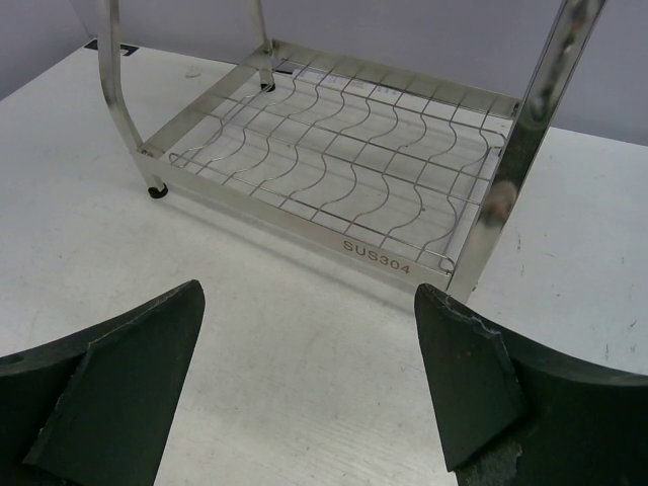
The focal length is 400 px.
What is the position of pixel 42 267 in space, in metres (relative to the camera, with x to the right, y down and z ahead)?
(-0.319, 0.021, 0.443)

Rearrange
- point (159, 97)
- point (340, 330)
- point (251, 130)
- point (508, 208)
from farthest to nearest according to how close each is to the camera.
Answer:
point (159, 97), point (251, 130), point (340, 330), point (508, 208)

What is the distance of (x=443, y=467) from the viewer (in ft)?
1.017

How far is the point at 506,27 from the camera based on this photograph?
50.1 cm

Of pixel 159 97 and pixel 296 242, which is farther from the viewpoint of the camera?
pixel 159 97

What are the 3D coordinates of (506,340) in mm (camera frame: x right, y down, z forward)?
(42, 21, 91)

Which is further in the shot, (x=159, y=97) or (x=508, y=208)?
(x=159, y=97)

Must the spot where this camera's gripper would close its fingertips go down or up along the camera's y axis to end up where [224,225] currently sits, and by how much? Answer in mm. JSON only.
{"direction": "up", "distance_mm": 45}

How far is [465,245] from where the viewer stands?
0.303m

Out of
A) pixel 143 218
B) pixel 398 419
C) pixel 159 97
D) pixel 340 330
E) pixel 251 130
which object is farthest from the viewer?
pixel 159 97

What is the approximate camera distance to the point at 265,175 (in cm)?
51.4

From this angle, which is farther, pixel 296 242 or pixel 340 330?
pixel 296 242

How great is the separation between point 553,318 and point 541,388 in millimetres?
371

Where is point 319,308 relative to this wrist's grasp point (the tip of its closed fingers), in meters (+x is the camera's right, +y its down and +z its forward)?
(0.001, 0.043, 0.250)

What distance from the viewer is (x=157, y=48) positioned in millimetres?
757

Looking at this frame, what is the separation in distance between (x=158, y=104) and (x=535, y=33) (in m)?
0.546

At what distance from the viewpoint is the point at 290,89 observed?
24.78 inches

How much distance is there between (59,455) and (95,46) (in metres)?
0.899

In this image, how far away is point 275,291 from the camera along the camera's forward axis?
1.358ft

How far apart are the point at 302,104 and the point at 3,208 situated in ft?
1.396

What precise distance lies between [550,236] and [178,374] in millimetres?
437

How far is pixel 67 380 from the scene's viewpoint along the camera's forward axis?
7.2 cm

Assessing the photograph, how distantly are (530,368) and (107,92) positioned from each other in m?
0.445

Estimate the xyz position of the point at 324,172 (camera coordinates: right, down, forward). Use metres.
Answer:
(0.000, -0.098, 0.511)

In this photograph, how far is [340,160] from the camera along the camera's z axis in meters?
0.525

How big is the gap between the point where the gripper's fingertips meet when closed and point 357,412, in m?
0.228

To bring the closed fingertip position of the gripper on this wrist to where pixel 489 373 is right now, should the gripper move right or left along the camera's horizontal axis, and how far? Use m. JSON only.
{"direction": "right", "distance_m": 0.041}
